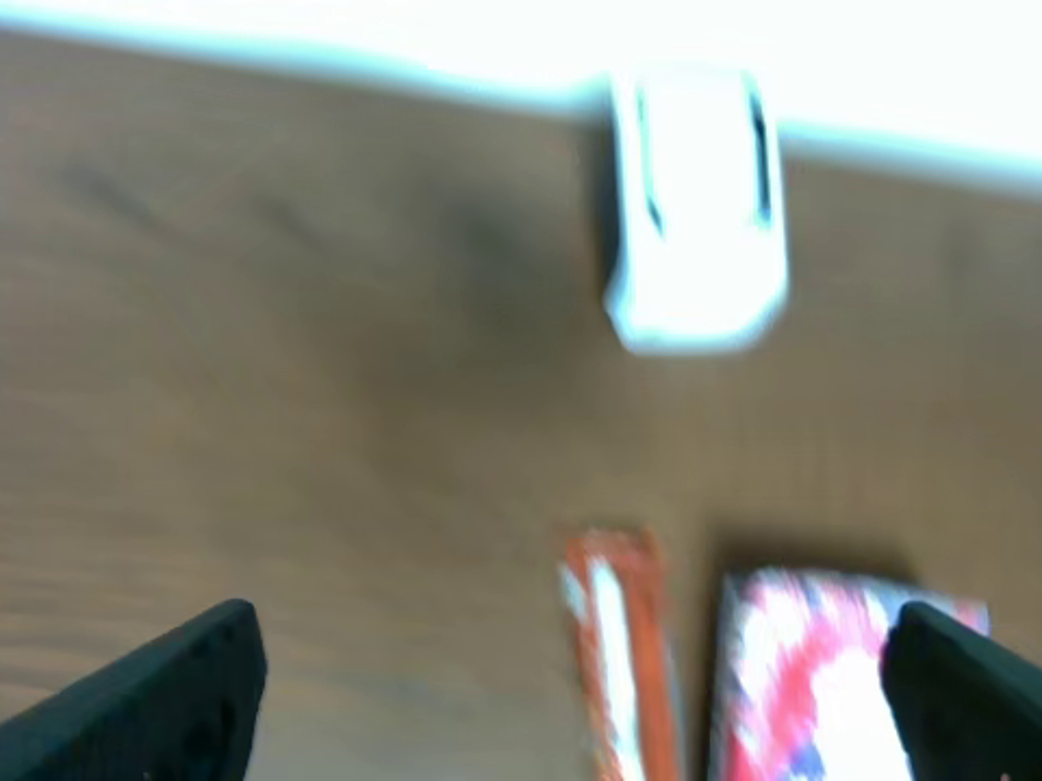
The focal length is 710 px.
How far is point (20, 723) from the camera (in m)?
0.062
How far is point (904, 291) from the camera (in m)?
0.483
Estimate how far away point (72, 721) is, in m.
0.063
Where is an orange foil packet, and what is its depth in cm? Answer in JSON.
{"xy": [613, 562], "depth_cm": 36.0}
